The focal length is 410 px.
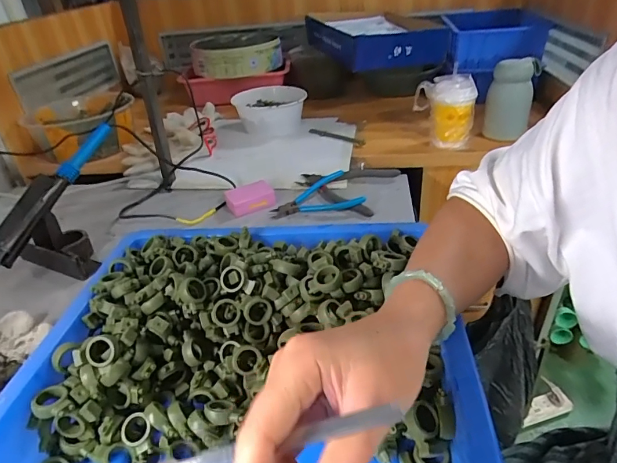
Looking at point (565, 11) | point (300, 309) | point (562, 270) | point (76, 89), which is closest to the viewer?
point (562, 270)

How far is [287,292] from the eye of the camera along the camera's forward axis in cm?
39.0

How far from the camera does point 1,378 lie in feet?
1.430

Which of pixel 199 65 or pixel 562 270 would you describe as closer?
pixel 562 270

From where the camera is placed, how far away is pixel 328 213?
65.7 centimetres

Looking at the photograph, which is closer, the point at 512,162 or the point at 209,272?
the point at 512,162

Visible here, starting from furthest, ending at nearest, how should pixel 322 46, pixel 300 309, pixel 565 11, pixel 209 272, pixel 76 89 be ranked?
pixel 76 89 → pixel 322 46 → pixel 565 11 → pixel 209 272 → pixel 300 309

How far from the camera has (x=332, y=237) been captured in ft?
1.572

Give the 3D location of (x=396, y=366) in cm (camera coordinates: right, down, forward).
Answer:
(4.9, 7.5, 22.9)

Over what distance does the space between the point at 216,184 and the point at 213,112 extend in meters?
0.375

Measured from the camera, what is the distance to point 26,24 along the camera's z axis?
1.030m

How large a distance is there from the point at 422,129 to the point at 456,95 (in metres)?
0.152

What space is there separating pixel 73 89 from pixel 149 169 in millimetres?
622

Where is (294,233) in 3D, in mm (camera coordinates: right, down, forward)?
(-16, 2, 488)

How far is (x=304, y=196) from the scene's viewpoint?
703 millimetres

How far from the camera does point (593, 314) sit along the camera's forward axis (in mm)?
334

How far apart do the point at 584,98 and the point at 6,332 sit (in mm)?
617

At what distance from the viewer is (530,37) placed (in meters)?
0.904

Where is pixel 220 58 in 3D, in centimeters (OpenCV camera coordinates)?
(-23.7, -46.7, 111.3)

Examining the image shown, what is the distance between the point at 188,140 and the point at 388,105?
0.504m

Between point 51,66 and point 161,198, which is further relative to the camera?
point 51,66

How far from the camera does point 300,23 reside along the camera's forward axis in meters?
1.258

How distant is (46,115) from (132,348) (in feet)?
2.938
